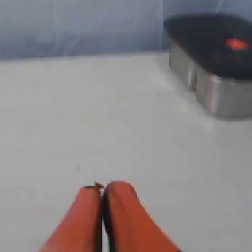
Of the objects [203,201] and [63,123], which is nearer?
[203,201]

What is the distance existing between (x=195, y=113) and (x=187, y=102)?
0.04 metres

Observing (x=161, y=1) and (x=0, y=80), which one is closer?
(x=0, y=80)

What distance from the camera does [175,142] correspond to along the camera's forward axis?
1.528ft

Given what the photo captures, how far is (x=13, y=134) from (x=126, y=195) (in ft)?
1.27

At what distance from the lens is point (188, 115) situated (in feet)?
1.72

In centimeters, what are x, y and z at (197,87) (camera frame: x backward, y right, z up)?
(-55.0, 10.7, 5.9)

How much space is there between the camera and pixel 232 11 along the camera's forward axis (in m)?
0.75

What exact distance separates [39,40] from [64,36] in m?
0.05

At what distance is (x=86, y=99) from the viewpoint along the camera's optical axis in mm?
550

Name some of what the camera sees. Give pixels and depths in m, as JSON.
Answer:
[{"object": "black lid", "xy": [232, 64], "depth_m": 0.499}]

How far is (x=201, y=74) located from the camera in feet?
1.72

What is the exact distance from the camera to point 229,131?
49.1 cm

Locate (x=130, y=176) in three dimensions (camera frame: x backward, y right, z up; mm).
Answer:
(-410, 5, -57)

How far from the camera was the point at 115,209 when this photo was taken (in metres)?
0.10

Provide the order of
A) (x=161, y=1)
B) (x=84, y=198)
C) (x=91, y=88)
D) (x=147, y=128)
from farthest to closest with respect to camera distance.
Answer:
(x=161, y=1) → (x=91, y=88) → (x=147, y=128) → (x=84, y=198)

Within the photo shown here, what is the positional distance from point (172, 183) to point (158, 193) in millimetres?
24

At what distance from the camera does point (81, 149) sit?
1.464ft
